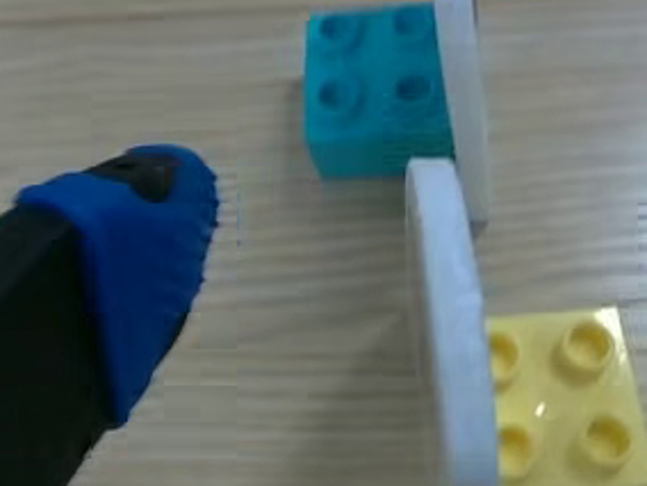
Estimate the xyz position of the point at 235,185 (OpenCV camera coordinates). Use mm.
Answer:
(-20, -14, 215)

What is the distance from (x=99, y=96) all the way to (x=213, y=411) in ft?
0.284

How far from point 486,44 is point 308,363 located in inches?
3.51

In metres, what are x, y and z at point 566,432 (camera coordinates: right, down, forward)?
(0.045, 0.035, 0.167)

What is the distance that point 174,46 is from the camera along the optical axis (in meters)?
0.232

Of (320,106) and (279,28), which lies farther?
(279,28)

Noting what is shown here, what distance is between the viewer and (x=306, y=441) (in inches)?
7.56

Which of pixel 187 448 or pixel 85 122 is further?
pixel 85 122

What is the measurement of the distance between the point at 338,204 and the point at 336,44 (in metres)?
0.038

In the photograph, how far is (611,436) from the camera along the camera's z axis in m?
0.166

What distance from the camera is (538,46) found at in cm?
21.5

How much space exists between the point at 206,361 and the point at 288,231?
0.034 meters

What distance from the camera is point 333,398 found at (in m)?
0.194

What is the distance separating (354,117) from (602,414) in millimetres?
76

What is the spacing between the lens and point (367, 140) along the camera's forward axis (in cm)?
18.6

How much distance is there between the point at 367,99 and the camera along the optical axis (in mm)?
186

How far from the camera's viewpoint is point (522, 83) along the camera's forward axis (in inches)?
8.37

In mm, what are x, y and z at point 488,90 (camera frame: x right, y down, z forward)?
(40, -37, 214)

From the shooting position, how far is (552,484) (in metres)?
0.164

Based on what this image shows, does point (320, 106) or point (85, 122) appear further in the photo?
point (85, 122)
